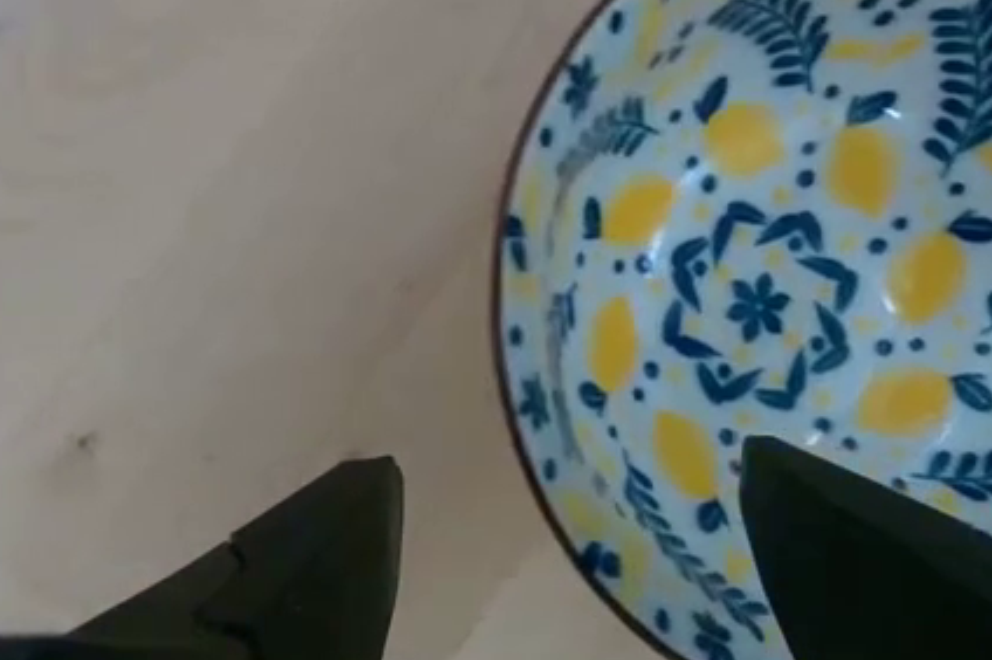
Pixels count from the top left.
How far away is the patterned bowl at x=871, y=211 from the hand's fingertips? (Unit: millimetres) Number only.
89
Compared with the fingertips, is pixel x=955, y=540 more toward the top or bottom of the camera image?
bottom
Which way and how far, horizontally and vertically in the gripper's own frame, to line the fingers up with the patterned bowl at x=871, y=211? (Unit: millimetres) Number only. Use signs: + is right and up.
(65, 27)
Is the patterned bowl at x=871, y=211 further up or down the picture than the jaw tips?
up
